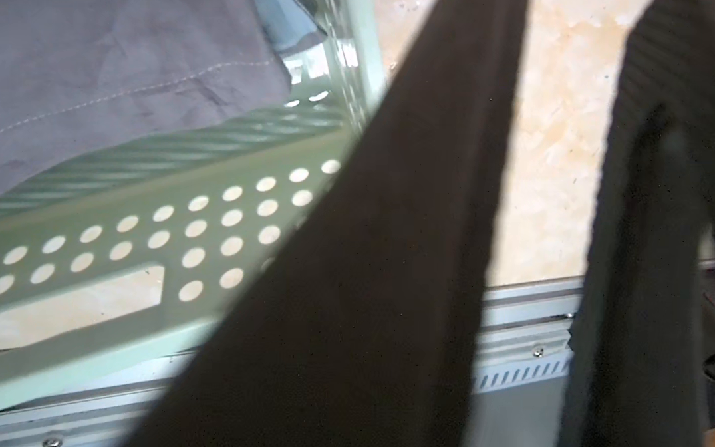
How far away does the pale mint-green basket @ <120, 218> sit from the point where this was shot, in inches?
approximately 7.9in
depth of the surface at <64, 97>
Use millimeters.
approximately 164mm
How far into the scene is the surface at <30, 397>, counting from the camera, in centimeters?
approximately 18.2cm
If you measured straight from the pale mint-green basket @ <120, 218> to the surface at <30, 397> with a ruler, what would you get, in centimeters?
approximately 6.6cm
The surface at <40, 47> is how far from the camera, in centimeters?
approximately 15.4cm
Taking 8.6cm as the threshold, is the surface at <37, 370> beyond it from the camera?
yes
